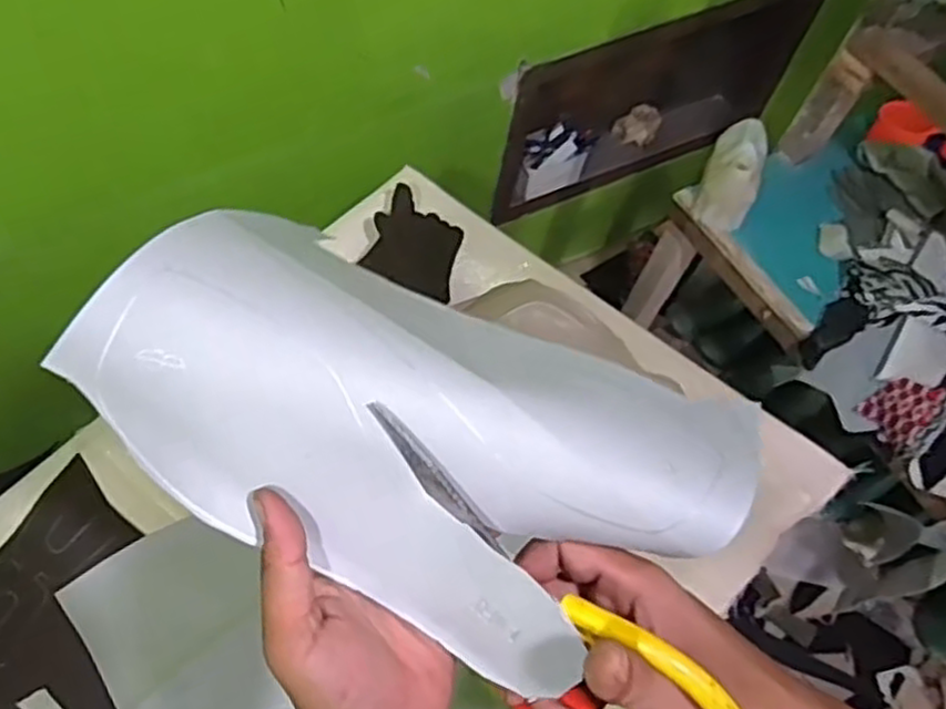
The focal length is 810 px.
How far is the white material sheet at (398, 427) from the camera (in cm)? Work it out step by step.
Opposite edges: (123, 263), (709, 555)
True size ≈ 28.7 cm
Apparent size = √((709 − 123)² + (555 − 263)²) = 655 px
Distance = focal length × true size / apparent size = 810 × 28.7 / 655 = 35.5 cm
